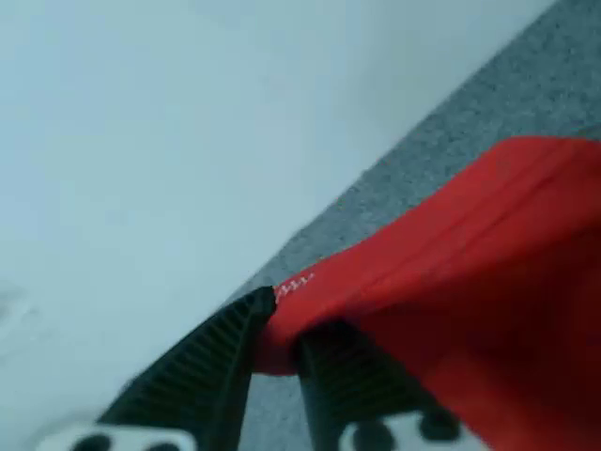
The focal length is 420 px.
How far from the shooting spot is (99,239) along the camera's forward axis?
17.08 inches

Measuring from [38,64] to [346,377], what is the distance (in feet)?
1.15

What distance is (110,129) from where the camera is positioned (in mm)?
370

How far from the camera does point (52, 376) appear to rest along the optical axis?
0.53 m

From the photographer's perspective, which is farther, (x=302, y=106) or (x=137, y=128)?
(x=302, y=106)

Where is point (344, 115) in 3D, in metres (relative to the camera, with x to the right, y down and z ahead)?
(0.047, -0.117, 0.444)

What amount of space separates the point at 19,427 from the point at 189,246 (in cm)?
36.9

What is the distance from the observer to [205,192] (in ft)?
1.46

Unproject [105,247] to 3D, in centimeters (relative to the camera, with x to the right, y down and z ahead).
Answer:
(-20.2, 2.2, 44.3)

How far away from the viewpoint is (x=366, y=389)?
8.9 cm

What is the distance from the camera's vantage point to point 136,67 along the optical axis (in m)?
0.35

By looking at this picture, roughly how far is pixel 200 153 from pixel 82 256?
166 millimetres

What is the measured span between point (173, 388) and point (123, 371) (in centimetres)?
55.2

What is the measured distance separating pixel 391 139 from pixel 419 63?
0.281 feet

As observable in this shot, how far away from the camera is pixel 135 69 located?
0.35 m

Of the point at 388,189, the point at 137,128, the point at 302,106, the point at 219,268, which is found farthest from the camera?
the point at 219,268

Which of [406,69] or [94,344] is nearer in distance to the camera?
[406,69]

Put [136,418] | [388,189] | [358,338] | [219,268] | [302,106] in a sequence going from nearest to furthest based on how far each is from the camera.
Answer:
[136,418] < [358,338] < [302,106] < [388,189] < [219,268]

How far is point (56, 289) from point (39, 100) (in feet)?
0.69

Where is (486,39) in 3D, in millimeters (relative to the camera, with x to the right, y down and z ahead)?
(193, -192, 438)

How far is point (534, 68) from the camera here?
0.42m

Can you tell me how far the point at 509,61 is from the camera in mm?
440

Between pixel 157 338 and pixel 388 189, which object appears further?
pixel 157 338
